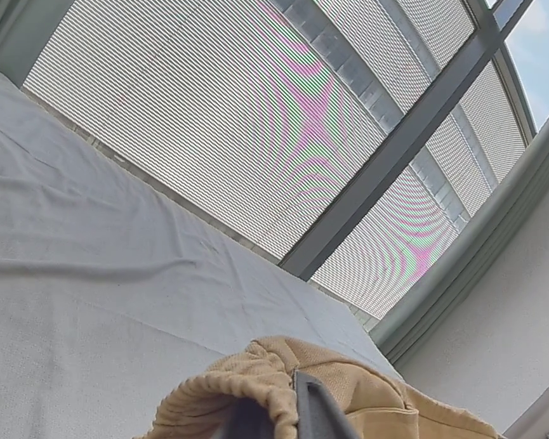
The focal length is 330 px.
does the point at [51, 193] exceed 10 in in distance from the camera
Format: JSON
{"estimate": true}
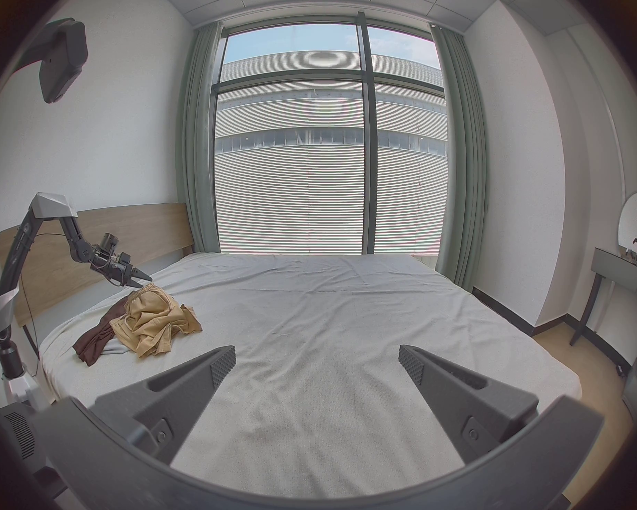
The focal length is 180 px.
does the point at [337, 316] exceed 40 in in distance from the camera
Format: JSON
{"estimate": false}
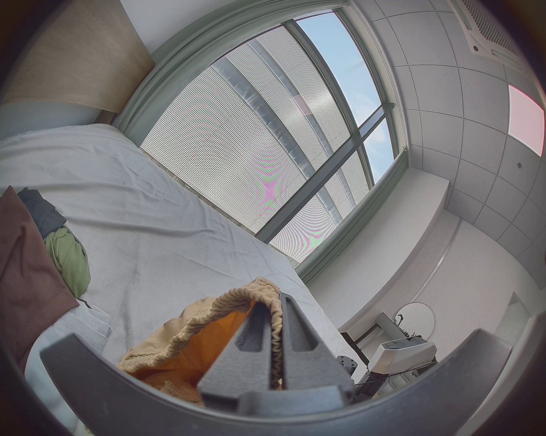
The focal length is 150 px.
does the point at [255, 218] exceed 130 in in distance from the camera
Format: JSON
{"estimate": false}
